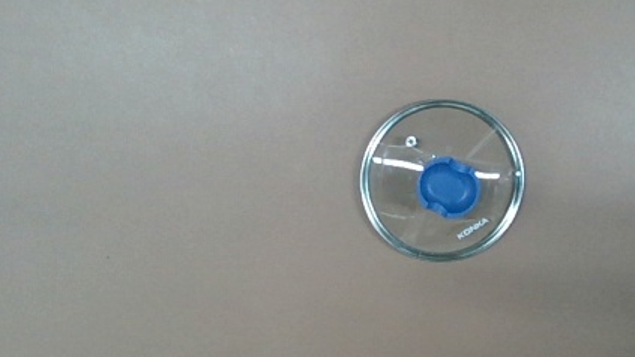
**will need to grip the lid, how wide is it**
17.3 centimeters

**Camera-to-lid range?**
57.4 centimeters

